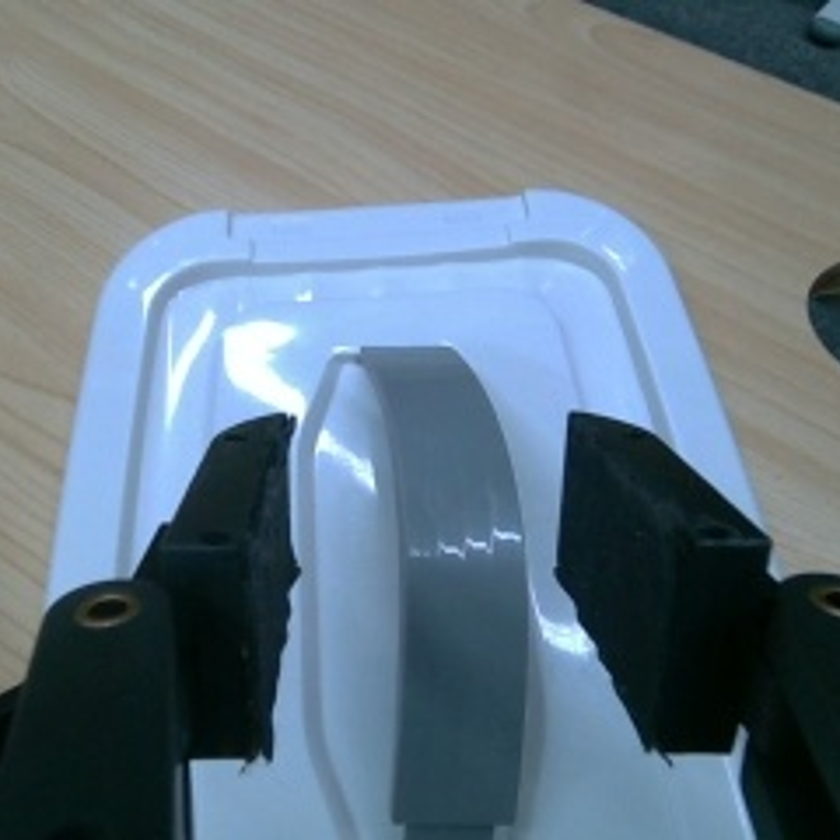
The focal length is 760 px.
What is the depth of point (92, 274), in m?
0.239
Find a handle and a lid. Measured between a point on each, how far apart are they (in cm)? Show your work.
Handle: pixel (418, 393), depth ≈ 16.5 cm
Lid: pixel (152, 334), depth ≈ 21.6 cm
Gap across the image ≈ 7.4 cm
Depth gap = 21.6 - 16.5 = 5.1 cm
Total distance = sqrt(gap across the image^2 + depth gap^2) = sqrt(7.4^2 + 5.1^2) = 9.0 cm
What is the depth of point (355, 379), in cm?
20.7
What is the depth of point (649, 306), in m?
0.214
